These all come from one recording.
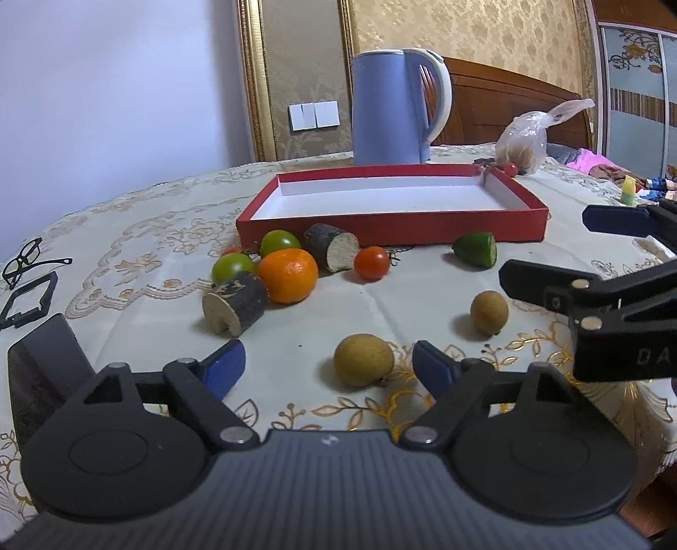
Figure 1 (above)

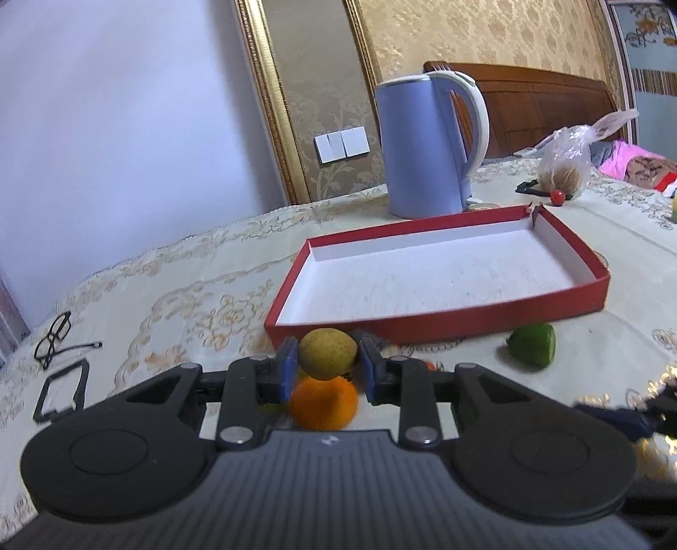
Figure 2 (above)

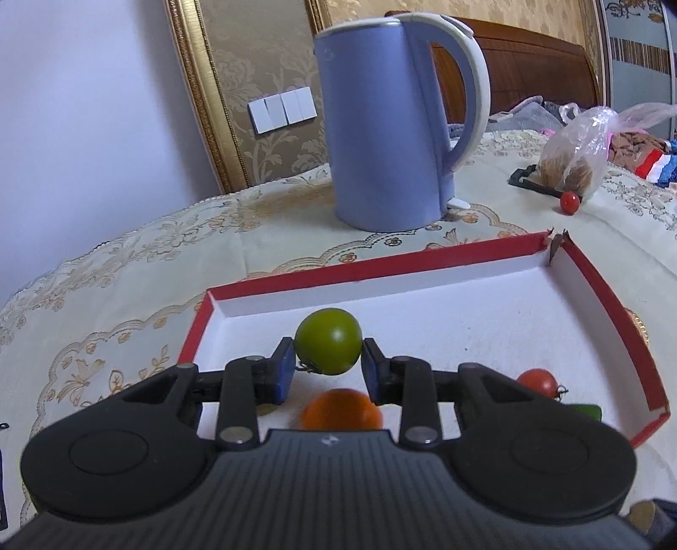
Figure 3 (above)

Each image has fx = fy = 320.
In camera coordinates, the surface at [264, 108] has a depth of 72.8 cm.
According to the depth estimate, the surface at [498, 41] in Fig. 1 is 118.4 cm from the camera.
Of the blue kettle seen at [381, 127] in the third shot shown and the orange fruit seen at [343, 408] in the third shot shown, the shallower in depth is the orange fruit.
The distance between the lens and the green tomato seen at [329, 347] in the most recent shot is 13.8 cm.
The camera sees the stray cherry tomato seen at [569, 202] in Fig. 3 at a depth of 29.7 cm.
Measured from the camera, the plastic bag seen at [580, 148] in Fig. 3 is 26.3 cm away.
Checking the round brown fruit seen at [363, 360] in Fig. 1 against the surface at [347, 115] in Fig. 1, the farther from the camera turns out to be the surface at [347, 115] in Fig. 1.
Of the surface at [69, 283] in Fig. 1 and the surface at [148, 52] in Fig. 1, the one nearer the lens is the surface at [69, 283] in Fig. 1.
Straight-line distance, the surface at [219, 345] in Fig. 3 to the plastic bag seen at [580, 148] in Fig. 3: 44.0 cm.
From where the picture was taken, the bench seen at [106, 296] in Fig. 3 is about 36.3 cm away.
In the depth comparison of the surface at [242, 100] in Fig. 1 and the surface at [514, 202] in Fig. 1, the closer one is the surface at [514, 202] in Fig. 1.
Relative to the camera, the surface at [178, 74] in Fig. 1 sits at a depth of 81.4 cm.
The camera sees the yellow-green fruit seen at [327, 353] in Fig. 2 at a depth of 13.7 cm.
